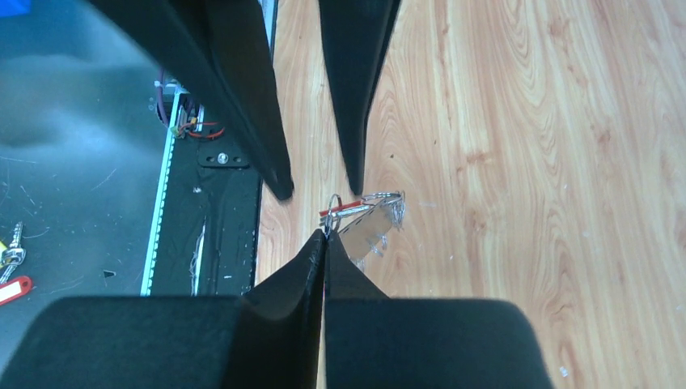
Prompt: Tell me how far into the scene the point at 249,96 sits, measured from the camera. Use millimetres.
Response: About 101 mm

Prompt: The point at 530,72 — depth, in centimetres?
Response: About 50 cm

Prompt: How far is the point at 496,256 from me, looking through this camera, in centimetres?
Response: About 42 cm

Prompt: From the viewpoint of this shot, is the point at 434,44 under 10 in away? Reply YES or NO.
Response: NO

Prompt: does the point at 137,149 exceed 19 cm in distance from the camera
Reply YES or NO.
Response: YES

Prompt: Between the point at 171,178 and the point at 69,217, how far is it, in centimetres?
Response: About 13 cm

